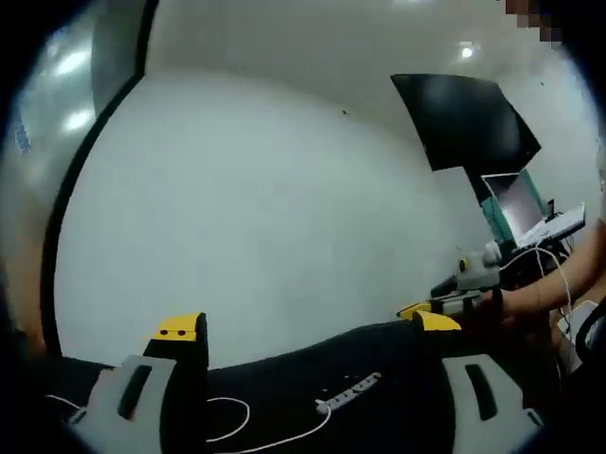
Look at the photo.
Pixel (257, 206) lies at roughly 76.1 cm from the camera.
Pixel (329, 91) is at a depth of 140.1 cm.
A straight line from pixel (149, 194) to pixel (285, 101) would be 105.6 cm long.
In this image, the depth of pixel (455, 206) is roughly 170.2 cm.
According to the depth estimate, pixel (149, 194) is 55.3 cm from the camera.
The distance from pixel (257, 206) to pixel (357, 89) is 141.7 cm.
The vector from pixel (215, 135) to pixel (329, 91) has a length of 112.9 cm.
